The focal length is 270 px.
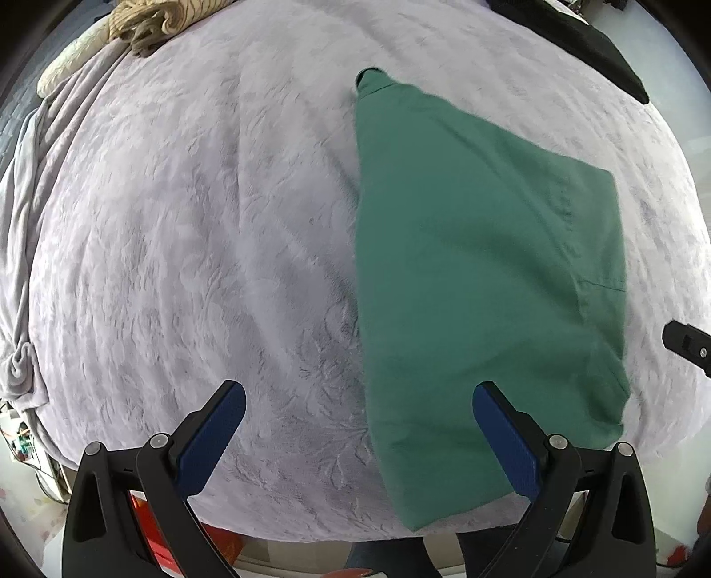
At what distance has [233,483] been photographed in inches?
8.50

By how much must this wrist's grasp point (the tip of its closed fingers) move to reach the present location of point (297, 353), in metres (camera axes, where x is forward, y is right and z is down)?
(0.103, -0.052, 0.011)

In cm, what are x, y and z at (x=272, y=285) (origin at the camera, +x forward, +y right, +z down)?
(23.9, -7.6, -1.5)

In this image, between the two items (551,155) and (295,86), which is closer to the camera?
(551,155)

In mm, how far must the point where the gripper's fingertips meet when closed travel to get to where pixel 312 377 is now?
112

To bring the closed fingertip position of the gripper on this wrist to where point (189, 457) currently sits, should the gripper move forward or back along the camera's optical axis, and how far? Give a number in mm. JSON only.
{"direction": "back", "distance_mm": 73}

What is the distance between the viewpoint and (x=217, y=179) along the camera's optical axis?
0.841ft

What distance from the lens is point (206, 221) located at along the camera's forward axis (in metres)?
0.251

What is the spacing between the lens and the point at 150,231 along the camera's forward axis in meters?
0.253

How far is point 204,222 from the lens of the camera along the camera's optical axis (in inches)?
9.88

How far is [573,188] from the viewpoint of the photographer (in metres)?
0.185

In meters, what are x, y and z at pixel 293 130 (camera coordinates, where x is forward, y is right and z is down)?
(0.256, -0.070, -0.191)

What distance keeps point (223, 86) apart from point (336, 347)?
402 mm

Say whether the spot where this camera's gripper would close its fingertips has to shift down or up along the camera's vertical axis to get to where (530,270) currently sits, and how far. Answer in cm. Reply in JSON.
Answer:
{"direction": "up", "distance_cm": 5.9}

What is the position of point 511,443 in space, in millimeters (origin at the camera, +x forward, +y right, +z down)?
(69, 50, 46)

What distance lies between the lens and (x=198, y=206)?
0.832 feet

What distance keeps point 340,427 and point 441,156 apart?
9.43 inches

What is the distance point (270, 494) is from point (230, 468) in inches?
1.91

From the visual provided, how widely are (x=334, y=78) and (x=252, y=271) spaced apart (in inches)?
10.05

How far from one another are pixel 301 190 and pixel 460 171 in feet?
0.489

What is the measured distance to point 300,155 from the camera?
0.823 ft

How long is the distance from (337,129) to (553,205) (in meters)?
0.227

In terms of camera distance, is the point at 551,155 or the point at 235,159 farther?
the point at 235,159

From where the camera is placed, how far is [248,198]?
25.1cm

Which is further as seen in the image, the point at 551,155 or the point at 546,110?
the point at 546,110
